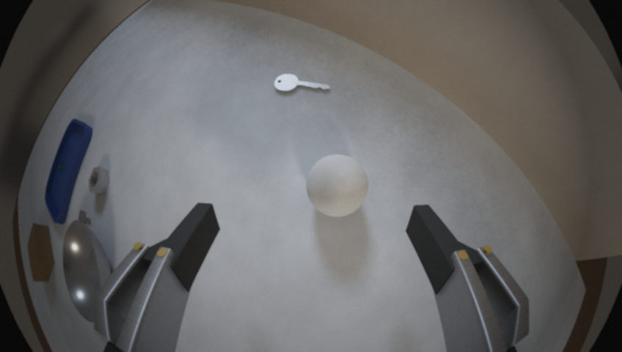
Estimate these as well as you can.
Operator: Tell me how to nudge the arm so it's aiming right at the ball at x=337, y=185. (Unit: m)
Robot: 0.014 metres to the right / 0.006 metres up
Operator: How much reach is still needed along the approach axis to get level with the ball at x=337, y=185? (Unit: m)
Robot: 0.026 metres
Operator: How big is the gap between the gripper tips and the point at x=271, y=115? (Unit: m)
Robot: 0.122 metres
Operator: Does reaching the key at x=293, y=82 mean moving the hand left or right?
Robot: left
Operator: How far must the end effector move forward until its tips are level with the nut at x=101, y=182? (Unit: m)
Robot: 0.053 metres
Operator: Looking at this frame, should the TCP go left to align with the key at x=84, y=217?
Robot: yes
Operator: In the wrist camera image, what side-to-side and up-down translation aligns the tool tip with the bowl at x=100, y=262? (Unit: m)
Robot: 0.207 metres to the left / 0.061 metres down
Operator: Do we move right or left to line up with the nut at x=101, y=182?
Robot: left
